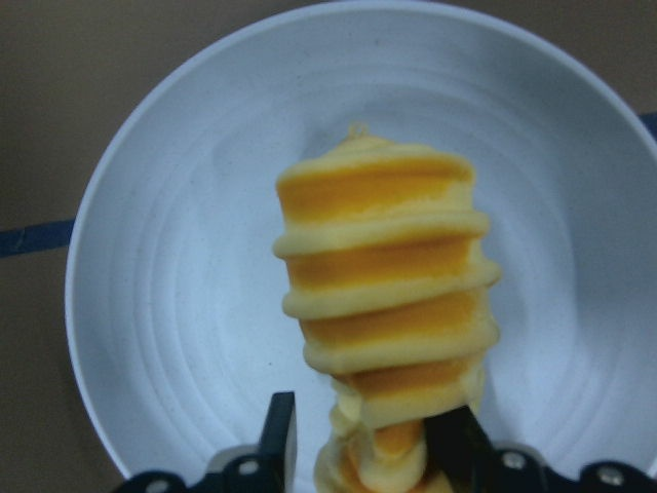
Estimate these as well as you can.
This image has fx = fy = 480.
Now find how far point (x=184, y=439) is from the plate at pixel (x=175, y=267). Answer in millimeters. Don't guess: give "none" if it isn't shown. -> I get 67 mm.
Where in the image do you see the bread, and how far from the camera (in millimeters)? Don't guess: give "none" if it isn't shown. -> (x=385, y=267), 122 mm
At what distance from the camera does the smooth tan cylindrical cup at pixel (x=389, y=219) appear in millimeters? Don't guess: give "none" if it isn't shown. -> none
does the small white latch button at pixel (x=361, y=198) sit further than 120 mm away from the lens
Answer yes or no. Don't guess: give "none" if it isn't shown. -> none
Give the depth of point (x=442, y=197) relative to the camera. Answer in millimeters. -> I'd say 123 mm.
